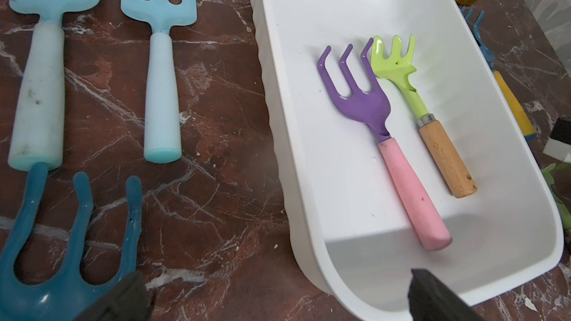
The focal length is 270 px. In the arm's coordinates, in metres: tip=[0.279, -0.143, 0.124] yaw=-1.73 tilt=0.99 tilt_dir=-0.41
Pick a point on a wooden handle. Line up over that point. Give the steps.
Wooden handle: at (439, 145)
Where the gripper would land: (218, 282)
Error right in the picture ~ 0.223 m
Error up in the picture ~ 0.122 m
Picture right, in the arm's axes = (cos(yaw), sin(yaw)) = (cos(-1.73), sin(-1.73)) = (-0.159, -0.987)
Picture up, in the arm's axes = (-sin(yaw), cos(yaw)) = (0.987, -0.159)
Move = error right * picture right + error up * picture up = 0.223 * (-0.159, -0.987) + 0.122 * (0.987, -0.159) = (0.085, -0.239) m
New position = tip + move = (0.279, -0.143) + (0.085, -0.239) = (0.364, -0.382) m
Length of the move = sqrt(0.085**2 + (-0.239)**2) = 0.254 m
Lined up before moving (within 0.02 m)? 0.254 >= 0.02, so no
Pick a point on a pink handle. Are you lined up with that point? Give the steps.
Pink handle: at (429, 225)
Where the gripper would land: (218, 282)
Error right in the picture ~ 0.180 m
Error up in the picture ~ 0.041 m
Picture right, in the arm's axes = (cos(yaw), sin(yaw)) = (cos(-1.73), sin(-1.73)) = (-0.159, -0.987)
Picture up, in the arm's axes = (-sin(yaw), cos(yaw)) = (0.987, -0.159)
Move = error right * picture right + error up * picture up = 0.180 * (-0.159, -0.987) + 0.041 * (0.987, -0.159) = (0.012, -0.184) m
New position = tip + move = (0.279, -0.143) + (0.012, -0.184) = (0.291, -0.327) m
Length of the move = sqrt(0.012**2 + (-0.184)**2) = 0.184 m
Lined up (within 0.02 m)? 0.184 >= 0.02, so no
